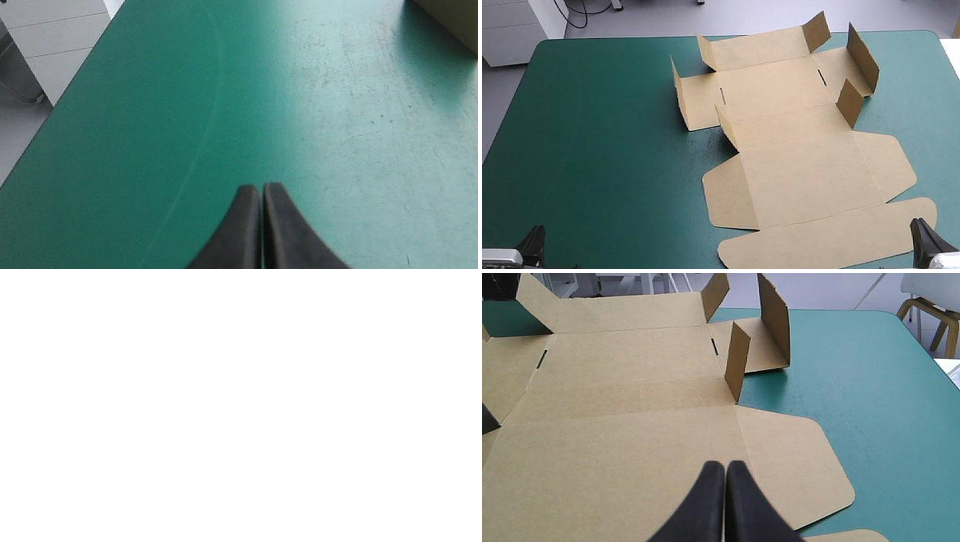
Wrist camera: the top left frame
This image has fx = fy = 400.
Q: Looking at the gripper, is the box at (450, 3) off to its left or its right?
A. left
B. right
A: B.
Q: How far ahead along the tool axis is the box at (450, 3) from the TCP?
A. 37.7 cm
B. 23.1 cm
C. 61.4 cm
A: A.
